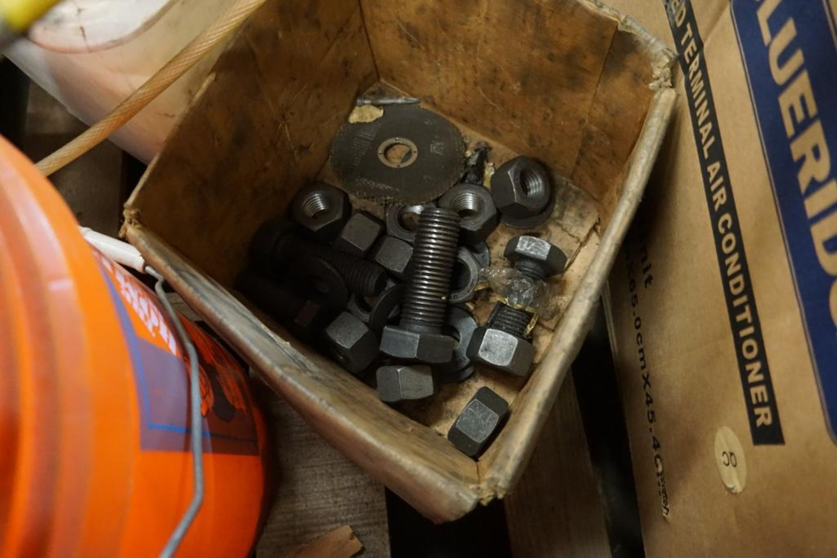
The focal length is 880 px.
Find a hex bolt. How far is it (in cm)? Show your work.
Location: (426, 292)
Opposite edges: (414, 357), (443, 209)
Size in pixels = √((443 - 414)² + (357 - 209)²) = 151 px
Real size ≈ 10.1 cm
Depth = focal length · real size / size in pixels = 880 · 10.1 / 151 = 58.9 cm
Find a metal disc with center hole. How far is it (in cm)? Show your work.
Location: (398, 156)
Opposite edges: (331, 161), (464, 151)
Size in pixels = √((464 - 331)² + (161 - 151)²) = 133 px
Real size ≈ 10.0 cm
Depth = focal length · real size / size in pixels = 880 · 10.0 / 133 = 66.2 cm
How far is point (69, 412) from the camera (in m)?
0.343
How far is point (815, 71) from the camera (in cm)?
39.3
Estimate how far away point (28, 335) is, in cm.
34.0
